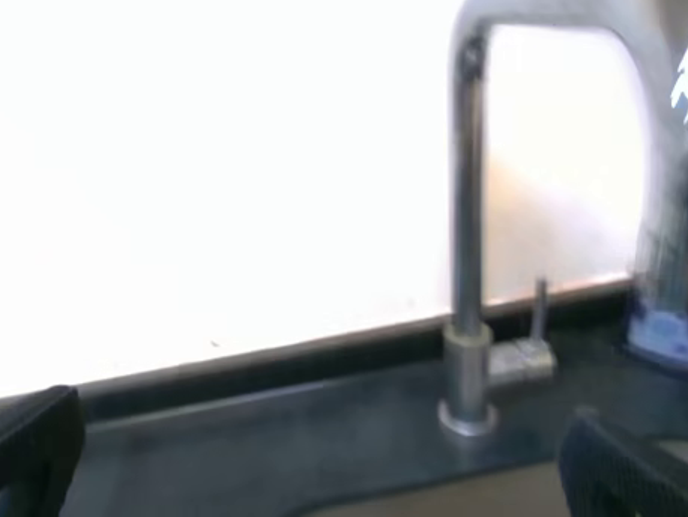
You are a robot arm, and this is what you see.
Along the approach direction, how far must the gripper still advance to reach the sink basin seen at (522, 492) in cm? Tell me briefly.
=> About 18.6 cm along the axis.
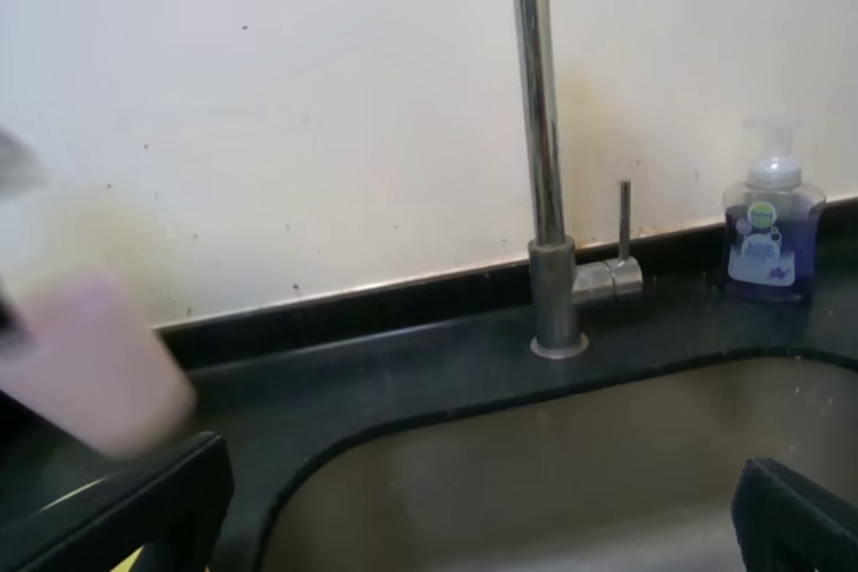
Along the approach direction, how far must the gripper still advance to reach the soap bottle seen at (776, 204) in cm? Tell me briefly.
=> About 36.8 cm along the axis.
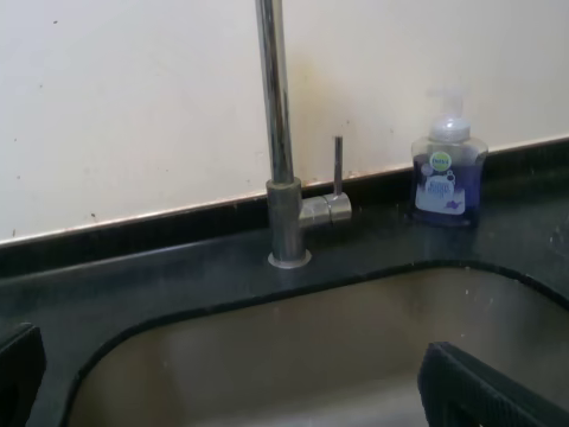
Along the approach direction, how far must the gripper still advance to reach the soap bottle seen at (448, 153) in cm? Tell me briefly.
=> About 36.9 cm along the axis.
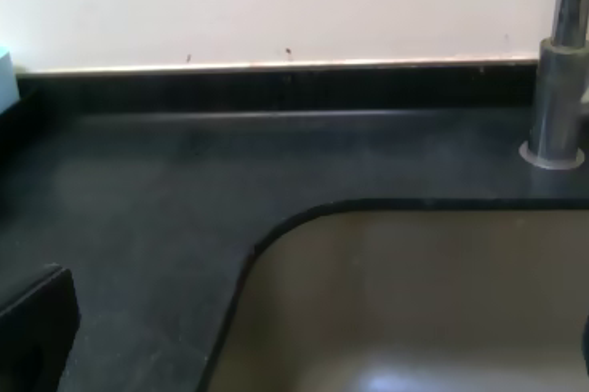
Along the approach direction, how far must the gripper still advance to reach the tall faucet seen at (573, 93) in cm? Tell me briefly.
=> About 28.2 cm along the axis.
